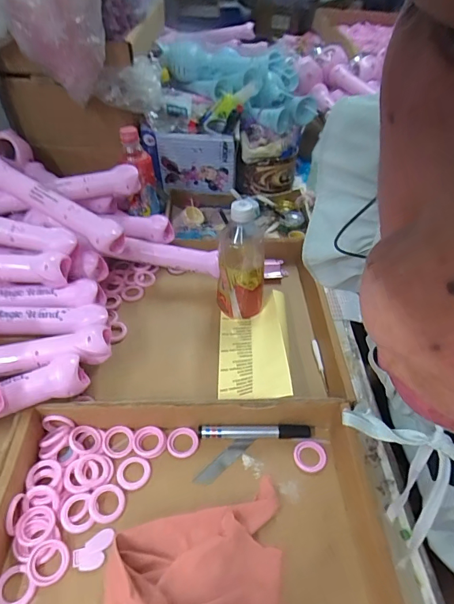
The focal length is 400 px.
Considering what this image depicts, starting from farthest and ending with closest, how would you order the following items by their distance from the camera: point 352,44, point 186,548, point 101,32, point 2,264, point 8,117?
point 352,44
point 8,117
point 101,32
point 2,264
point 186,548

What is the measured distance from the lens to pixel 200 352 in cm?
59.9

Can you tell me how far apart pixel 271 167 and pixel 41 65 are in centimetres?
44.1

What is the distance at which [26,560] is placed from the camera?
38.2 cm

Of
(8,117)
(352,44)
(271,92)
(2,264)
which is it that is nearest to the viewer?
(2,264)

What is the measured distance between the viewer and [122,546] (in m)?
0.374

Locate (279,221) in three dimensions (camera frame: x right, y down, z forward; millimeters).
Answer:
(107, -163, 800)

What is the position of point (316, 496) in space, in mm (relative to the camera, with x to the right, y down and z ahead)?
(98, 214, 435)

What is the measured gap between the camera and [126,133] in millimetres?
651

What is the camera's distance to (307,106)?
2.488 feet

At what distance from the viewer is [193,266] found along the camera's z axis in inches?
25.47

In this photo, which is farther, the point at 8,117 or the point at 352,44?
the point at 352,44

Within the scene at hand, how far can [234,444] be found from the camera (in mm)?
485

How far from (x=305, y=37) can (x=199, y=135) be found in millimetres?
1104

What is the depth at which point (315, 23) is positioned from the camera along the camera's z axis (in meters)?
1.393

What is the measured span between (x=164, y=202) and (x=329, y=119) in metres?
0.617

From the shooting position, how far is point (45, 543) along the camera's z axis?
1.275 feet

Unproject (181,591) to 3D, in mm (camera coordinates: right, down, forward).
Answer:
(-40, 254, 347)

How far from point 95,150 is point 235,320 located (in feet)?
1.449

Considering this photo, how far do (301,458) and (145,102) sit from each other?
64.1 cm

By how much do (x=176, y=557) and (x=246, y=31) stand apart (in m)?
1.518

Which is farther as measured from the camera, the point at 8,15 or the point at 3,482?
the point at 8,15

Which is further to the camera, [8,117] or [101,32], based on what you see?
[8,117]
